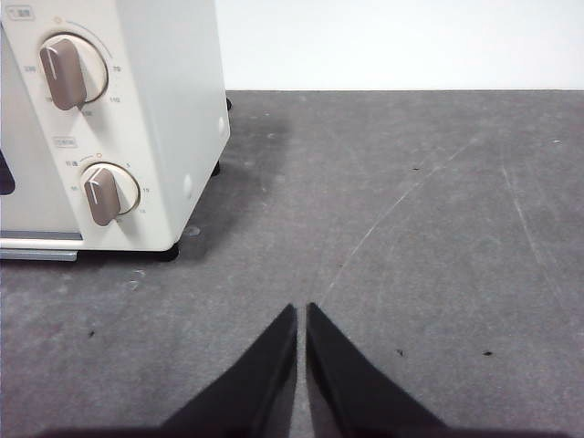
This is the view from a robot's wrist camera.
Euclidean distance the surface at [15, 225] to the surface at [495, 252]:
356 mm
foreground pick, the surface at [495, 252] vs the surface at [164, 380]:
The surface at [164, 380]
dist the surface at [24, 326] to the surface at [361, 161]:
347 mm
